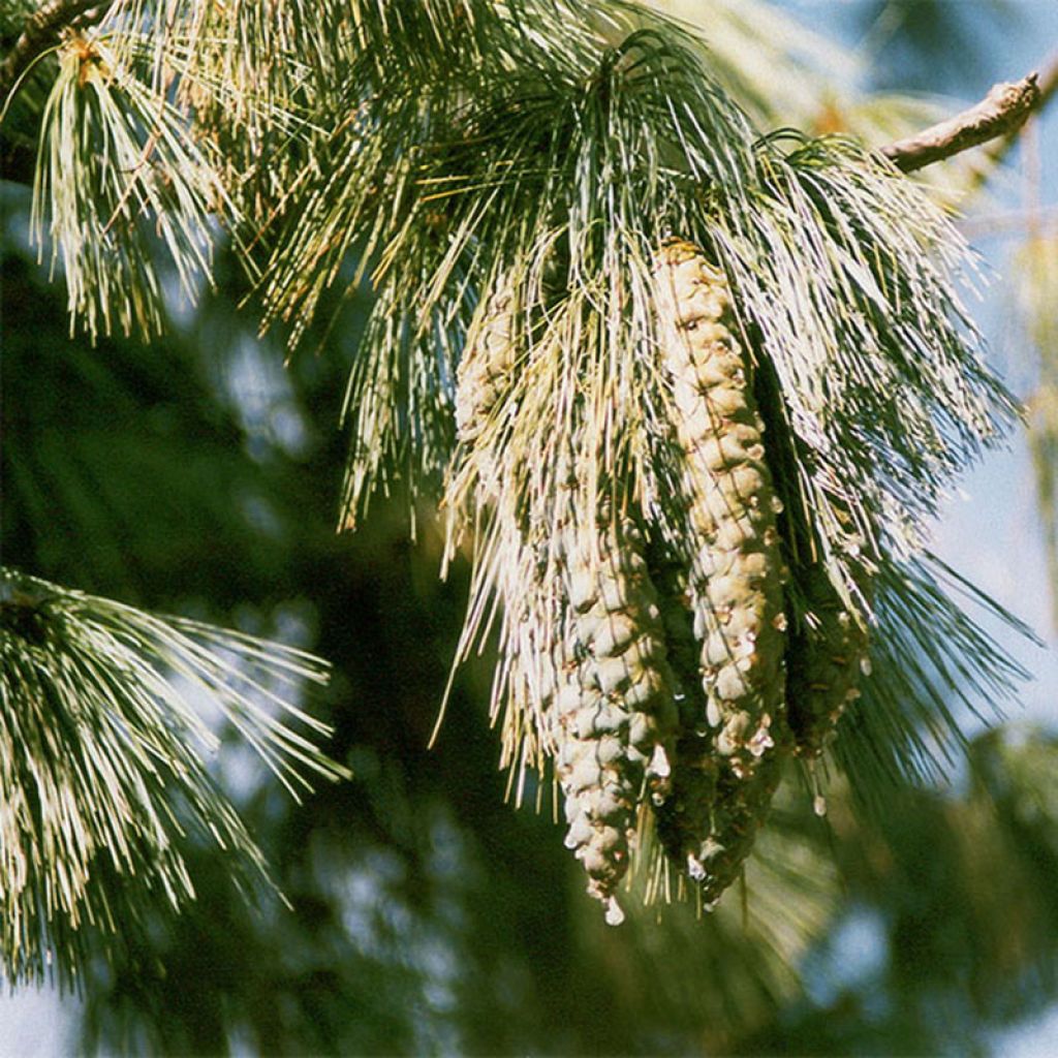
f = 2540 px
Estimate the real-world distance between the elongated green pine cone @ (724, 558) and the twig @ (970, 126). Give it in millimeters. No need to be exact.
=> 207 mm
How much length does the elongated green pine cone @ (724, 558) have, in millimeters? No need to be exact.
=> 193 mm
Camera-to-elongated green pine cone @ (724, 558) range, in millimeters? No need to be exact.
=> 775 mm
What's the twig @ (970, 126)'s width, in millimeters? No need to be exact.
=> 12 mm
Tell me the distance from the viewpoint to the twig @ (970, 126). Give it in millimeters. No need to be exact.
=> 884 mm
